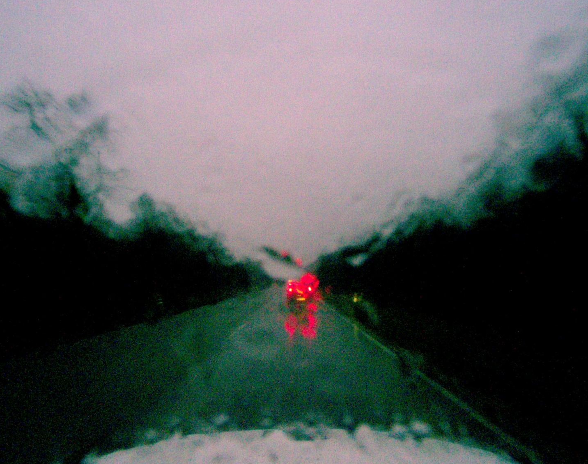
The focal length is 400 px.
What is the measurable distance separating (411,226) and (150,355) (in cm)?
2002

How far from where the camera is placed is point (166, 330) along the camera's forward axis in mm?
12013

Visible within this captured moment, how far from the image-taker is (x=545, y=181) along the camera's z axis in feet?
42.6

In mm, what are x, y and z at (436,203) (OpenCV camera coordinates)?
(6355, -1215, 18130)

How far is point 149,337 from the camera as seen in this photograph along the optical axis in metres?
10.5

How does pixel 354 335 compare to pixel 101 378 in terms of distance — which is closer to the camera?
pixel 101 378

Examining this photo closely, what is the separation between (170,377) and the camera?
6349 mm

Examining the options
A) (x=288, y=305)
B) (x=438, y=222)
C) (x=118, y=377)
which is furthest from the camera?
(x=288, y=305)

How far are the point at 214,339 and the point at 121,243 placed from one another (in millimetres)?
19495

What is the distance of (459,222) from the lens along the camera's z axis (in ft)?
58.4

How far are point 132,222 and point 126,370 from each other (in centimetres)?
2456

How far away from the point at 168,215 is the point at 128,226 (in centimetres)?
751

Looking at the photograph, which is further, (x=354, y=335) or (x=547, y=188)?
(x=354, y=335)

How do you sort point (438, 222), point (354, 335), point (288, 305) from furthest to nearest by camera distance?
point (288, 305)
point (438, 222)
point (354, 335)

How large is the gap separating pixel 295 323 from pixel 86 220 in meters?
12.6

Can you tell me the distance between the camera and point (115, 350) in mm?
8663

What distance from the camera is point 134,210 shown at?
35.3m

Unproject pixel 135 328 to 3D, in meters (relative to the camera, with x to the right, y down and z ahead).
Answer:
(-5.33, 3.20, 13.04)

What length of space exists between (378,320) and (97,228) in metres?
17.1

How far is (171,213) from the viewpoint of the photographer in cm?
3631

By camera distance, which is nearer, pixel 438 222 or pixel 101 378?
pixel 101 378

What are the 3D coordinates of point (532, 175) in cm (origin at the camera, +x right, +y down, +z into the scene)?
(737, -167, 1271)

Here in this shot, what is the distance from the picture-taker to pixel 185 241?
37.9 m
